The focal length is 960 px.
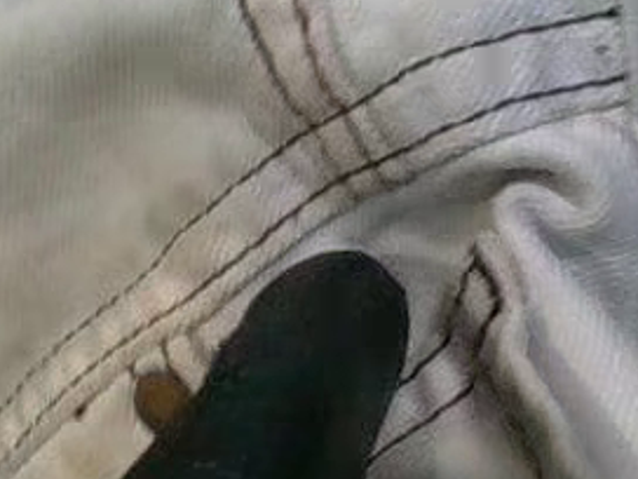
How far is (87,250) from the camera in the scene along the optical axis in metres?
0.118

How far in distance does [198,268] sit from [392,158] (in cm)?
2.7

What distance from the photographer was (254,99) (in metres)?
0.110

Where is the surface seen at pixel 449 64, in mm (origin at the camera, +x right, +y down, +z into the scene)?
(14, -19, 100)

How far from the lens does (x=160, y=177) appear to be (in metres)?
0.115

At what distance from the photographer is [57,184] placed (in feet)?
0.388

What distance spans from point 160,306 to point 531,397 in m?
0.046

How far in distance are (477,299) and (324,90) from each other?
0.029 m

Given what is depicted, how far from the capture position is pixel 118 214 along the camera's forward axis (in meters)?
0.117

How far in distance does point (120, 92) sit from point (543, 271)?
0.054m

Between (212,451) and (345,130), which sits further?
(345,130)

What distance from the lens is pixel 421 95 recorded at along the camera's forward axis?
0.333 ft

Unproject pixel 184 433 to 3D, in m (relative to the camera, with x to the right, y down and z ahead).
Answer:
(-0.010, 0.014, 0.073)

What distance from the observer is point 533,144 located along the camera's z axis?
96 mm

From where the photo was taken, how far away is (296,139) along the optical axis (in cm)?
10.9

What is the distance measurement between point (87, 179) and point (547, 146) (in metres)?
0.055

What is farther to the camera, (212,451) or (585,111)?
(585,111)

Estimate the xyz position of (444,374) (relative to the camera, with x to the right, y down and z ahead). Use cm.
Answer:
(1.3, 1.4, 10.0)

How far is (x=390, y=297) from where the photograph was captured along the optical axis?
8.9 cm

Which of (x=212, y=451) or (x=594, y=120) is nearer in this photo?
(x=212, y=451)
